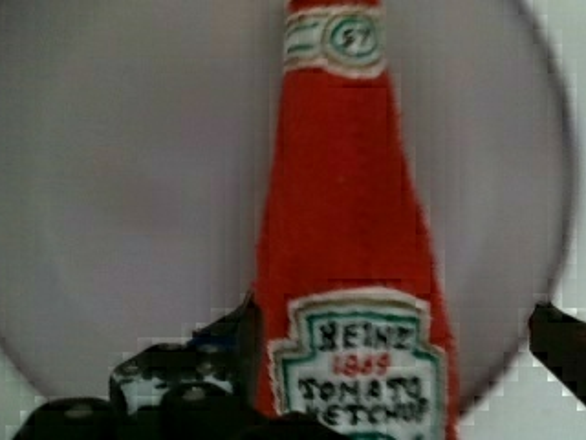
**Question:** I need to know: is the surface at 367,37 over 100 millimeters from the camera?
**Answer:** Yes

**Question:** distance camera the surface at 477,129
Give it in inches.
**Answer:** 9.5 inches

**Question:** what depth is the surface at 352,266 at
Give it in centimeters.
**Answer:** 19.8 centimeters

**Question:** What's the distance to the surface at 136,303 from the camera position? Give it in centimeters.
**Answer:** 24.6 centimeters

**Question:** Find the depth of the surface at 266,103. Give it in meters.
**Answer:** 0.237 meters

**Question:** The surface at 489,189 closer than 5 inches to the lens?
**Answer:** No

